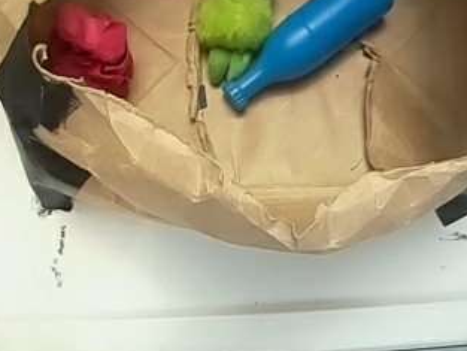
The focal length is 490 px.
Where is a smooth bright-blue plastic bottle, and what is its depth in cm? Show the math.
Location: (308, 33)
Opposite edges: (290, 15), (326, 63)
Size in pixels = √((326 - 290)² + (63 - 15)²) = 60 px
Real size ≈ 3.3 cm
Distance = focal length × real size / size in pixels = 490 × 3.3 / 60 = 26.9 cm
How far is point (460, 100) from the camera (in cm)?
28.3
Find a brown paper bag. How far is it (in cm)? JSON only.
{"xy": [203, 182], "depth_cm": 16.6}
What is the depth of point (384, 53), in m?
0.29
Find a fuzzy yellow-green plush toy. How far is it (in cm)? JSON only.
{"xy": [234, 9], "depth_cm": 26.6}
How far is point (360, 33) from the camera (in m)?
0.28
